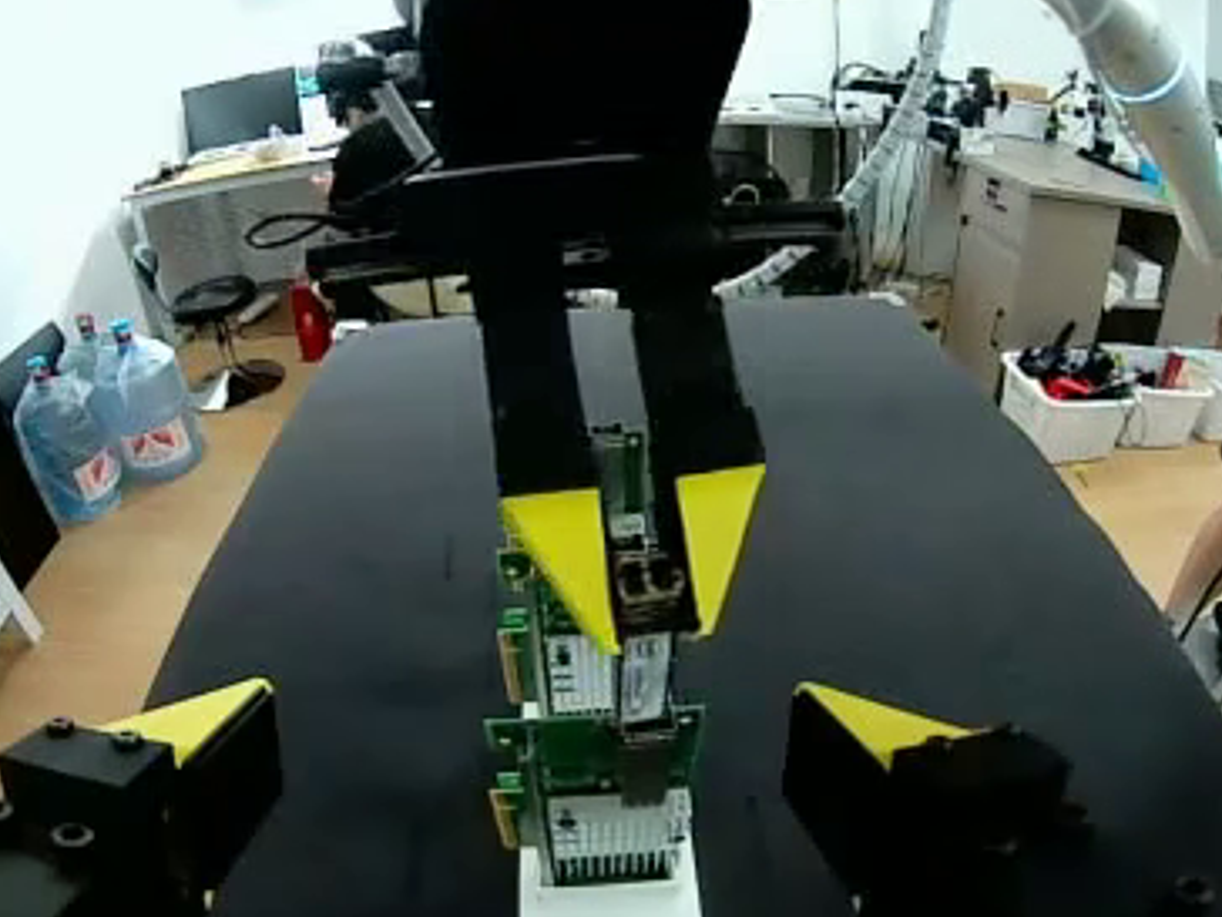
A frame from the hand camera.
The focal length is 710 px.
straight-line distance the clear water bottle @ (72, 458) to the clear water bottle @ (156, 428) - 27.5 centimetres
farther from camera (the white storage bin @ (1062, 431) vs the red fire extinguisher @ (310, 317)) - the red fire extinguisher
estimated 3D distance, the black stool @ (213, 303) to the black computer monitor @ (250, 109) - 126.7 centimetres
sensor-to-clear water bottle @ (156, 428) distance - 186.8 centimetres
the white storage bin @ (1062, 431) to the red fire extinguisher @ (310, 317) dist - 248.6 centimetres
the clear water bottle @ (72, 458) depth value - 170.2 centimetres
